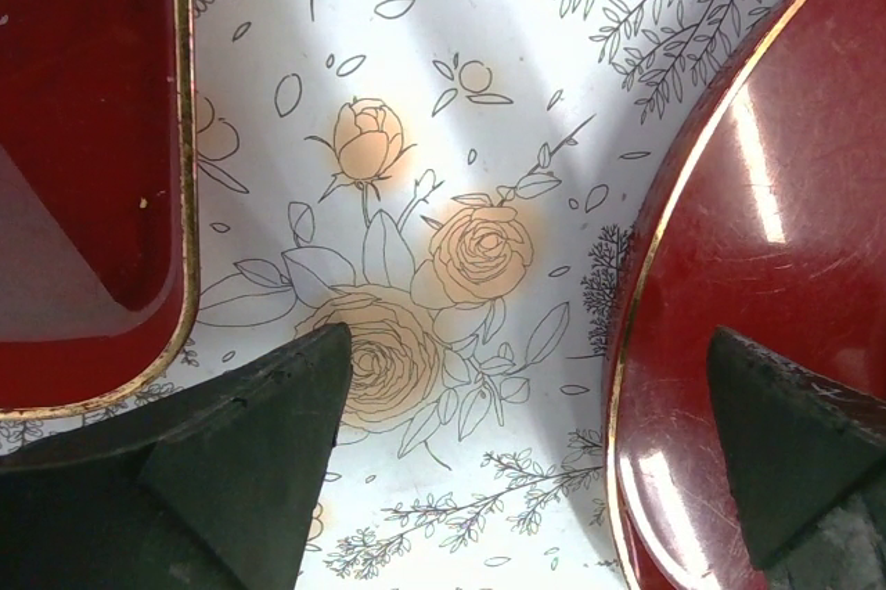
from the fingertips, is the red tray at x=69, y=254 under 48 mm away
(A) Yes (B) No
B
